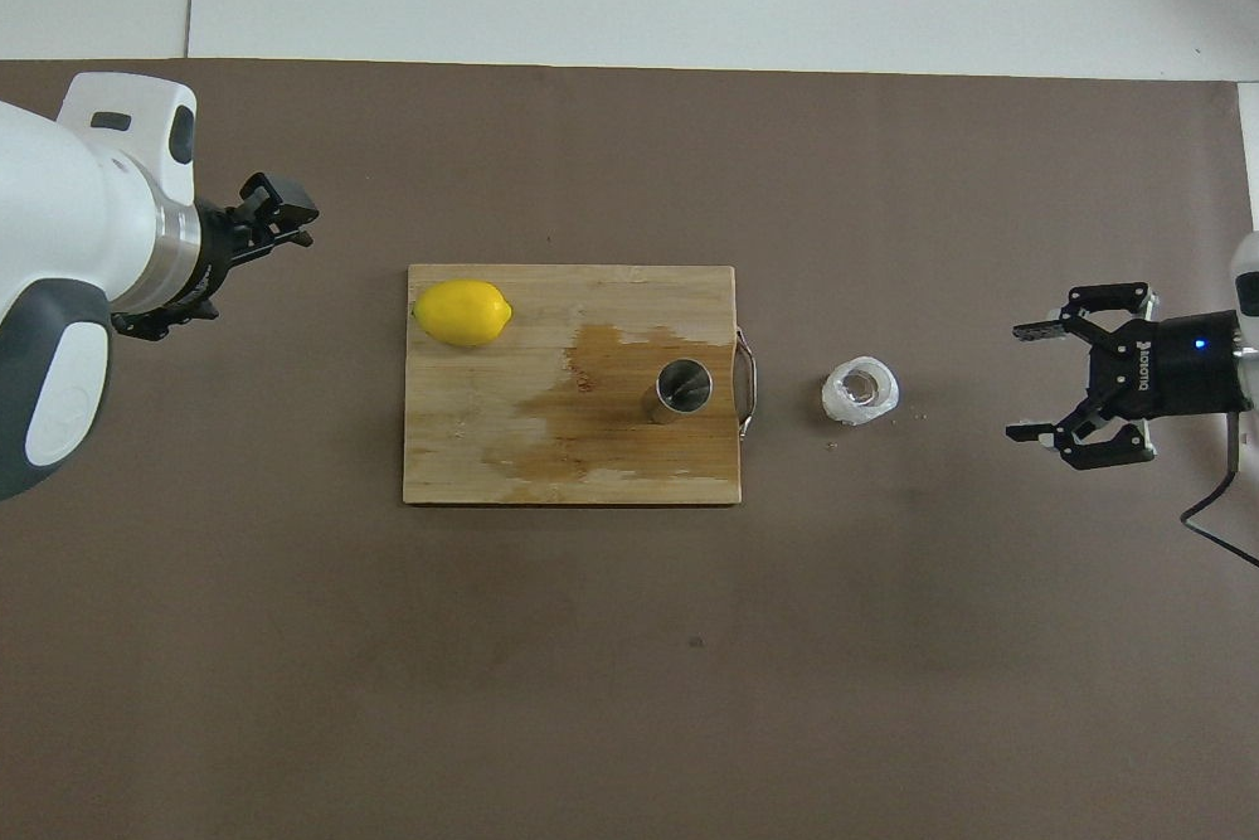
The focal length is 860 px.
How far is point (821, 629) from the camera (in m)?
0.85
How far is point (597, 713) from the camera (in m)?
0.84
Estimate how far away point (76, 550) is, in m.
0.85
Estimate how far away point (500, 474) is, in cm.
85.3
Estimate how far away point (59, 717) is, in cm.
82.2
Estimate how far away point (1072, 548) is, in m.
0.86
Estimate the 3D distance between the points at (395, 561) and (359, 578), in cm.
4.0
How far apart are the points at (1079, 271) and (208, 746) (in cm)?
99.8
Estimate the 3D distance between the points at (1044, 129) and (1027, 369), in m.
0.27
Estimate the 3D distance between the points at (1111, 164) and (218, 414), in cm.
97.6
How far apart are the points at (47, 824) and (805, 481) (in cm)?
80.0
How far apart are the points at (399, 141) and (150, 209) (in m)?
0.50
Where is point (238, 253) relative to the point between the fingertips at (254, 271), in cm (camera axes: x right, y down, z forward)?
1.8, 0.1, -8.7
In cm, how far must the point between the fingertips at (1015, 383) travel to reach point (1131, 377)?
9.2
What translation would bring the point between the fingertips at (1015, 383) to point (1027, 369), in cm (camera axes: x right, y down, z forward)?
9.2, -1.7, 14.5
